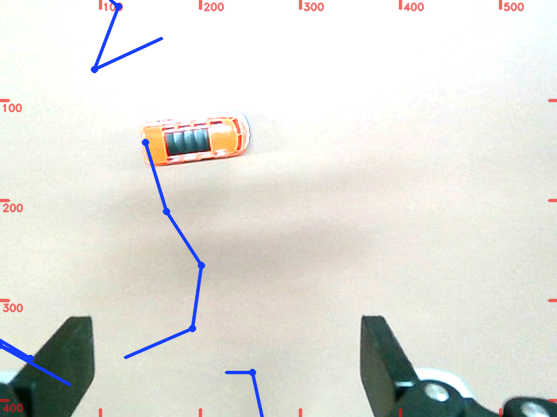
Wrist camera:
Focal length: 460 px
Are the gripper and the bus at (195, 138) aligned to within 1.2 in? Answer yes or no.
No.
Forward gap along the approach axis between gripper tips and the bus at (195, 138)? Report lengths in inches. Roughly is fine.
14
